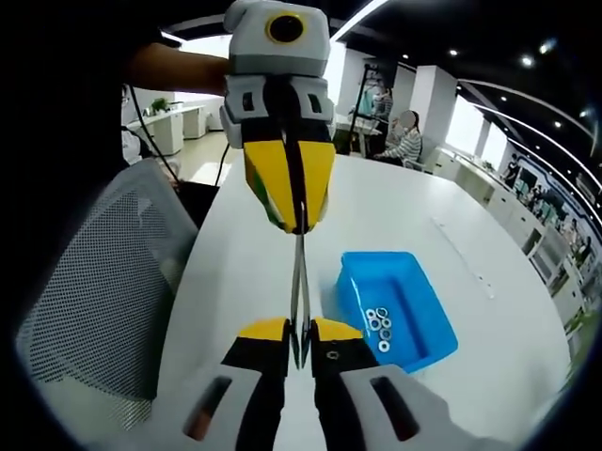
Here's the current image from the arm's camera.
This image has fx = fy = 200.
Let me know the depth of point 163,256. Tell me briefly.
9.7in, roughly.

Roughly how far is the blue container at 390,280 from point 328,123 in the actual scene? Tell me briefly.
Close to 10.3in.

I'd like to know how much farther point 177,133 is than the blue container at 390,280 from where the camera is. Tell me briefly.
Just about 92.2in.

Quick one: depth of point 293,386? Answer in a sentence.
It's 6.3in away.

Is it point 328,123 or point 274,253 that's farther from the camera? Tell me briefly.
Looks like point 274,253.

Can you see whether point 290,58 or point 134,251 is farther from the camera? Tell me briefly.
Point 134,251, by depth.

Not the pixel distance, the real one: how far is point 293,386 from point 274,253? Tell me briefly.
Best guess: 7.9in.

